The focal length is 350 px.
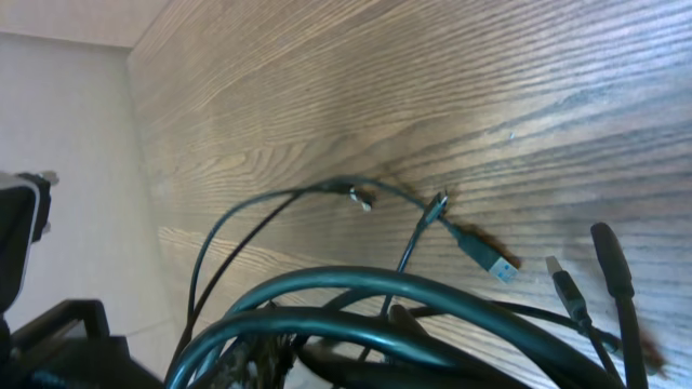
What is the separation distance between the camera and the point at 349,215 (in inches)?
12.59

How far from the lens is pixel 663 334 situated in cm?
17.0

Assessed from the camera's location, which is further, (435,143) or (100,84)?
(100,84)

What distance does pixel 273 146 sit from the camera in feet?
1.29

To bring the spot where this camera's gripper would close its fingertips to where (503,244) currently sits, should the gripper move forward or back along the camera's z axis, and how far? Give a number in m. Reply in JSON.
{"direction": "forward", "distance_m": 0.126}

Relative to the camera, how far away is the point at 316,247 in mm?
366

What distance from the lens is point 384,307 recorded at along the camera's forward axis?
1.001ft

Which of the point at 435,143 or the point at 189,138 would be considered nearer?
the point at 435,143

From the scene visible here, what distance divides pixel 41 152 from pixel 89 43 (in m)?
0.24

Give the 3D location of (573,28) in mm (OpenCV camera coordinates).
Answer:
(117, -83, 175)

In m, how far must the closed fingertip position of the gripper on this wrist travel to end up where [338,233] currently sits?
0.24

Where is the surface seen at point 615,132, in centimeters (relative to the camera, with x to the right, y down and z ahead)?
(13.4, -3.0, 17.0)

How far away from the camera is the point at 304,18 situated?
320mm

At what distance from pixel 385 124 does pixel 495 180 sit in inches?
3.74

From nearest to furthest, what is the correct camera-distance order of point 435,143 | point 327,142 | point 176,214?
point 435,143, point 327,142, point 176,214

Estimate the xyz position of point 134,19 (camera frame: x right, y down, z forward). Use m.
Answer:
(-0.360, -0.299, 0.600)

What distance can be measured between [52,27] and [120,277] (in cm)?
50.1

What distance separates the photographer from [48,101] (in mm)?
675

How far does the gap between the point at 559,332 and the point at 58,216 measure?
0.85 metres

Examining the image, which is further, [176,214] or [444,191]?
[176,214]

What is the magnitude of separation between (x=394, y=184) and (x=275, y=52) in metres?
0.20

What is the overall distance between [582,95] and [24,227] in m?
0.23

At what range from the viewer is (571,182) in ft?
0.61

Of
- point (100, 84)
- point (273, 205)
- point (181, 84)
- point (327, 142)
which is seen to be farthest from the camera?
point (100, 84)

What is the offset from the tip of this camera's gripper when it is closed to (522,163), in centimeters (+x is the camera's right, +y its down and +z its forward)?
(10.5, -5.2, 10.9)

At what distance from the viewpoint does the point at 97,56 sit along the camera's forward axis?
0.73 meters

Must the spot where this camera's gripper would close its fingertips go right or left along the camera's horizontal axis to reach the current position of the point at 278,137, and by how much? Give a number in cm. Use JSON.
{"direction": "left", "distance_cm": 7.0}
